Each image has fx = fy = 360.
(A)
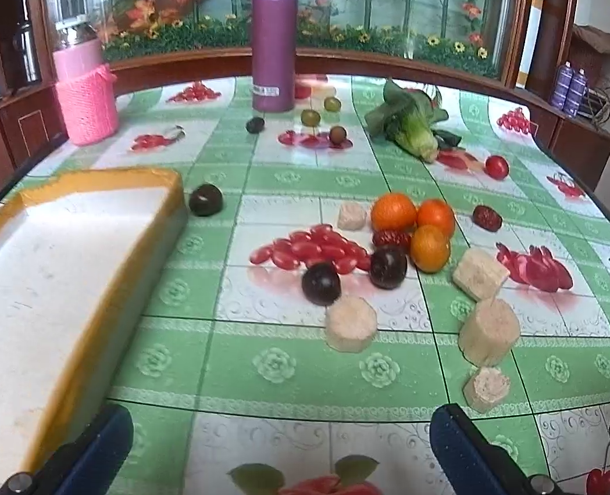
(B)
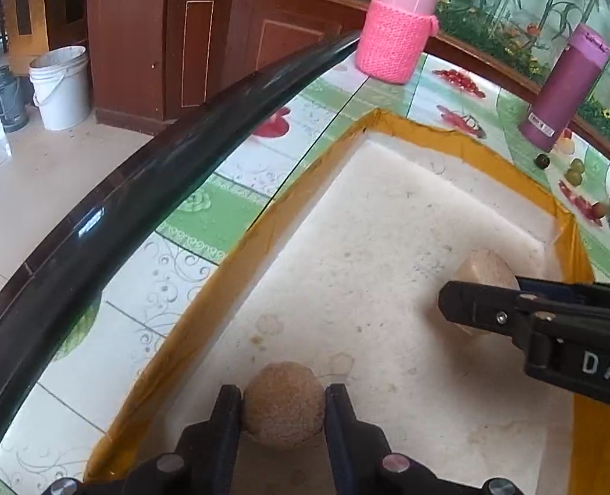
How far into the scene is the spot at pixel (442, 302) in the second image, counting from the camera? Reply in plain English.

The spot at pixel (442, 302) in the second image lies at roughly 6.1 in from the camera.

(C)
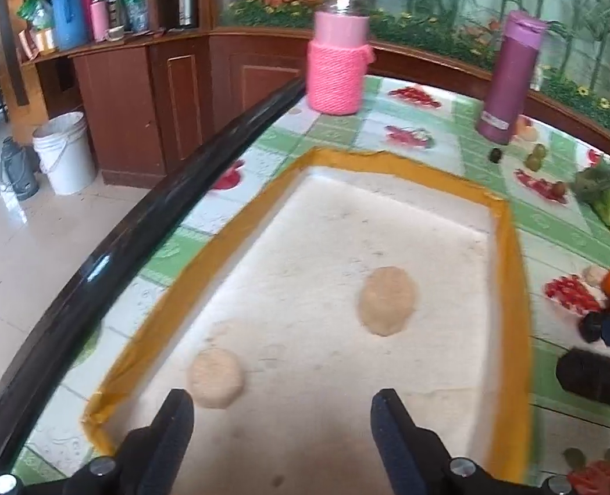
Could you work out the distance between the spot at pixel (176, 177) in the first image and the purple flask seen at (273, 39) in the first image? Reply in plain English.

In the real scene, the spot at pixel (176, 177) in the first image and the purple flask seen at (273, 39) in the first image are separated by 11.9 in, point to point.

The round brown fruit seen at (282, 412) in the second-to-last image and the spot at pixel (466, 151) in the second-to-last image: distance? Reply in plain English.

The direct distance between the round brown fruit seen at (282, 412) in the second-to-last image and the spot at pixel (466, 151) in the second-to-last image works out to 9.3 in.

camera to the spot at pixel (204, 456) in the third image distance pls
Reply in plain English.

Measured from the camera, the spot at pixel (204, 456) in the third image is 5.9 in away.

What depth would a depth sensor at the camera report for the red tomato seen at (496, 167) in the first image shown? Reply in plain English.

Judging by eye, the red tomato seen at (496, 167) in the first image shown is 15.3 in from the camera.

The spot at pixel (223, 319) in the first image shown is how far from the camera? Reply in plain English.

The spot at pixel (223, 319) in the first image shown sits 8.0 in from the camera.

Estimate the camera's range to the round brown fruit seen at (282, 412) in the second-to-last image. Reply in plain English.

The range from the camera to the round brown fruit seen at (282, 412) in the second-to-last image is 4.1 in.

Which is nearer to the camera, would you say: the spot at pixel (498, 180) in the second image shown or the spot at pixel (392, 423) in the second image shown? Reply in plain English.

Out of the spot at pixel (498, 180) in the second image shown and the spot at pixel (392, 423) in the second image shown, closest to the camera is the spot at pixel (392, 423) in the second image shown.

